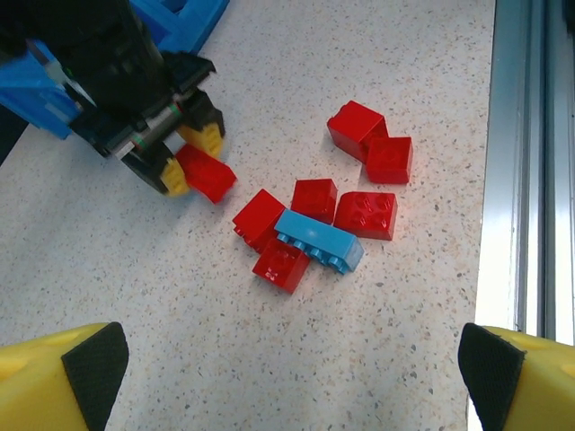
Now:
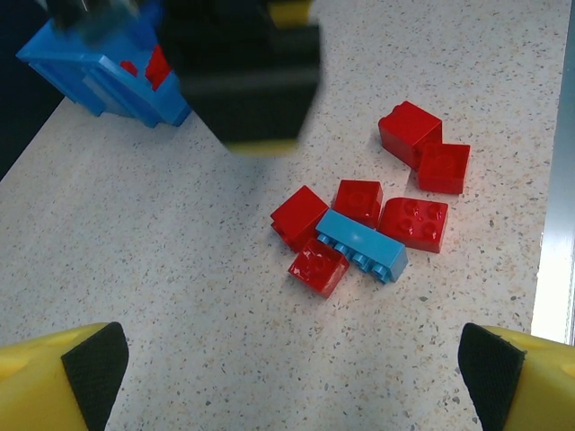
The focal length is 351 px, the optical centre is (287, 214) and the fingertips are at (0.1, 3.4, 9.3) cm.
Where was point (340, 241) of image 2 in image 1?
[298, 239]
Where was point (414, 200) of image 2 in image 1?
[364, 193]
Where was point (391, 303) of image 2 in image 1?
[350, 292]
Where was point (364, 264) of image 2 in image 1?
[321, 258]
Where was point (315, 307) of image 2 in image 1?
[281, 303]
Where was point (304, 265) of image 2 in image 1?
[267, 265]
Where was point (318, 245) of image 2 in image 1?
[278, 244]
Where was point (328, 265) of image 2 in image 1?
[289, 262]
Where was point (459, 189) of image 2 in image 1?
[405, 179]
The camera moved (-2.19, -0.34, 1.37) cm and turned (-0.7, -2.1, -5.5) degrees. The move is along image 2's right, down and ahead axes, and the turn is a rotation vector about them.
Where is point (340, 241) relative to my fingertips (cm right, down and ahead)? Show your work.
In image 1: (298, 239)
Lens distortion: small
With the camera's turn undone = (298, 239) rotated by (0.7, 2.1, 5.5) degrees = (309, 236)
Disparity in x = 309 − 340 = -31 px
Pixels from centre = 309 − 287 = 22 px
Depth = (focal length × move right − pixels from centre × move ahead) ÷ disparity = (351 × (-2.19) − 22 × 1.37) ÷ (-31) = (-768.69 − 30.14) ÷ (-31) = -798.83 ÷ (-31) = 25.8 cm
Right of the camera = (x − centre x) × depth ÷ focal length = (340 − 287) × 25.8 ÷ 351 = 3.9 cm
Down from the camera = (y − centre y) × depth ÷ focal length = (241 − 214) × 25.8 ÷ 351 = 2.0 cm
From the fingertips = (right, down, depth) − fingertips = (3.9, 2.0, 25.8) − (0.1, 3.4, 9.3) = (3.8, -1.4, 16.5) cm
Is that point where the fingertips would close? no
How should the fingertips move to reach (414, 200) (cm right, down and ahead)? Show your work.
In image 1: (364, 193)
Lens distortion: small
With the camera's turn undone = (364, 193) rotated by (0.7, 2.1, 5.5) degrees = (380, 197)
Disparity in x = 380 − 414 = -34 px
Pixels from centre = 380 − 287 = 93 px
Depth = (focal length × move right − pixels from centre × move ahead) ÷ disparity = (351 × (-2.19) − 93 × 1.37) ÷ (-34) = (-768.69 − 127.41) ÷ (-34) = -896.1 ÷ (-34) = 26.4 cm
Right of the camera = (x − centre x) × depth ÷ focal length = (414 − 287) × 26.4 ÷ 351 = 9.6 cm
Down from the camera = (y − centre y) × depth ÷ focal length = (200 − 214) × 26.4 ÷ 351 = -1.1 cm
From the fingertips = (right, down, depth) − fingertips = (9.6, -1.1, 26.4) − (0.1, 3.4, 9.3) = (9.5, -4.5, 17.1) cm
Is that point where the fingertips would close? no
